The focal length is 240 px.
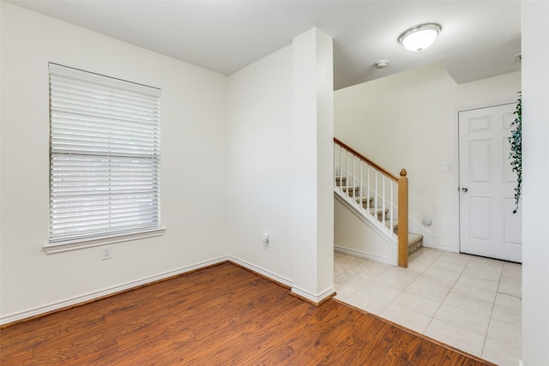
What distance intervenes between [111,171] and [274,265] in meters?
1.88

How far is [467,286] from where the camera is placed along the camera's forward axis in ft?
7.99

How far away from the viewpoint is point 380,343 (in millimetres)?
1641

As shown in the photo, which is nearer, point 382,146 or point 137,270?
point 137,270

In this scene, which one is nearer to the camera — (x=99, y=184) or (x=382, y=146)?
(x=99, y=184)

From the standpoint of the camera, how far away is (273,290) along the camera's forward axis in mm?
2416

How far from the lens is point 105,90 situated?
2.26m

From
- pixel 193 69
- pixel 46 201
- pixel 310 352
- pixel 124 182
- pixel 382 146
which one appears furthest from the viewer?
pixel 382 146

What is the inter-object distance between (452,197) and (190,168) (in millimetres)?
3655

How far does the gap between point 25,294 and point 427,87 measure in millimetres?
5211

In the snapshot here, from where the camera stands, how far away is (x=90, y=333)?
1750mm

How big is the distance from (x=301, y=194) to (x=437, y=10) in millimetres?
1784

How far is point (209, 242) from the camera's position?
9.97 feet

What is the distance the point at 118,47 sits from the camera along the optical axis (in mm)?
2324

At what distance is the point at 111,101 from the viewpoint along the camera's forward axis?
230cm

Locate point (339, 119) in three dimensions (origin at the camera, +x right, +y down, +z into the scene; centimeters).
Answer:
(126, -123, 472)

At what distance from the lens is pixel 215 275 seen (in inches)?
109

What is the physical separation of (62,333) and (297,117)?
248cm

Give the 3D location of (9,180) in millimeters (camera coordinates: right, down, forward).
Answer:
(-1990, -19, 1820)

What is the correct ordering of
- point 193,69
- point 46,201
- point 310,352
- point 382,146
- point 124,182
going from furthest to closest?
1. point 382,146
2. point 193,69
3. point 124,182
4. point 46,201
5. point 310,352

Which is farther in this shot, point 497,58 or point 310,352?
point 497,58

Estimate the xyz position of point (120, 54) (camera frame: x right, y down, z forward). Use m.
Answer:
(-1.48, -1.24, 2.33)

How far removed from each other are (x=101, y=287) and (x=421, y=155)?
14.5ft
